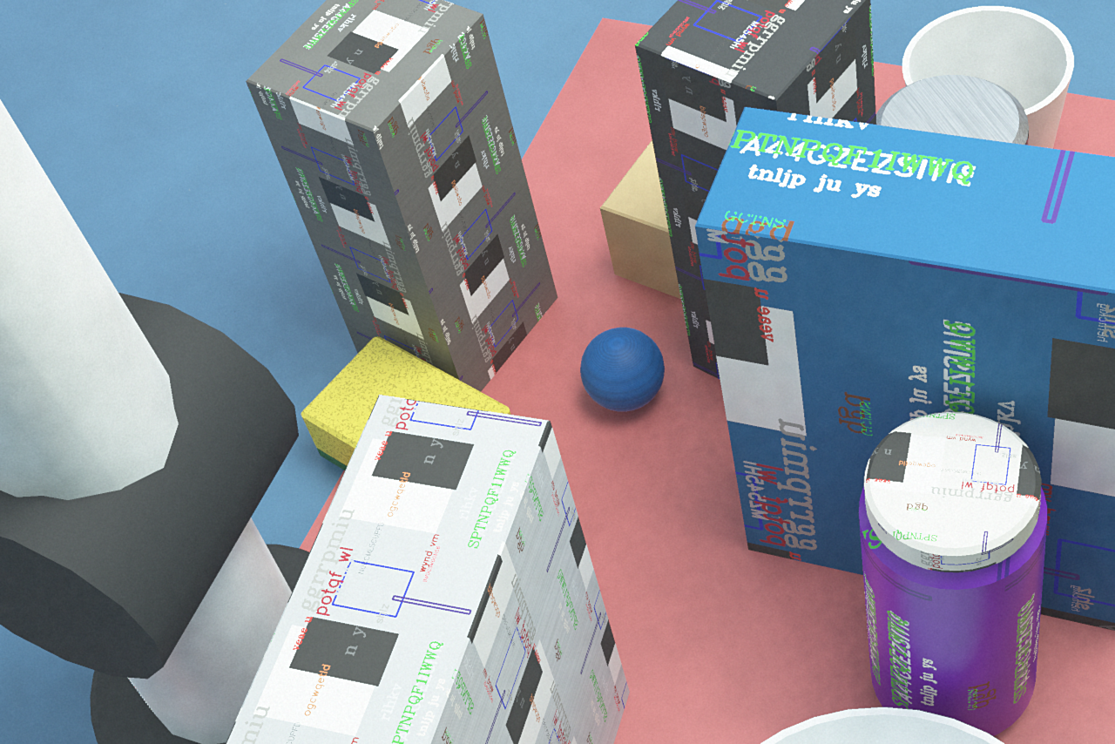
> What's the as-the-crow-flies distance from the ball at 622,369 to the box at 409,179 in cm?
14.0 centimetres
> How far into the scene is the box at 409,179, counting from the camera in cm?
77.8 centimetres
> Where along the depth axis is the ball at 622,369, counting from the camera in cm?
84.4 centimetres
> Between the point at 879,98 and the jar at 954,569, what's closest to the camera?
The jar at 954,569
> In this image, is the point at 50,282 over 100 centimetres away from the camera?
No
> At what distance from the camera does the point at 851,405 appear in cm?
70.0 centimetres
